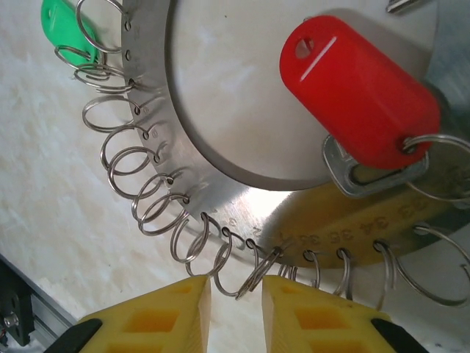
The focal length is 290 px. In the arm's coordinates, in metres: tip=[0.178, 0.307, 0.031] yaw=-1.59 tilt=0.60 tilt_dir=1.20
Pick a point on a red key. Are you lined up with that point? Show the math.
Red key: at (358, 92)
Spot straight below the gripper: (264, 261)
Offset right in the image ≈ 0.030 m
Offset up in the image ≈ 0.061 m
Image right, in the arm's axes = (cos(yaw), sin(yaw)) = (cos(-1.59), sin(-1.59)) = (-0.019, -1.000)
Image up, in the arm's axes = (-sin(yaw), cos(yaw)) = (1.000, -0.019)
Move = offset right × image right + offset up × image up = 0.030 × (-0.019, -1.000) + 0.061 × (1.000, -0.019) = (0.060, -0.031) m
New position = tip + move = (0.178, 0.307) + (0.060, -0.031) = (0.238, 0.276) m
Distance to move = √(0.060² + (-0.031)²) = 0.068 m
Lined up (within 0.02 m)? 0.068 ≥ 0.02, so no
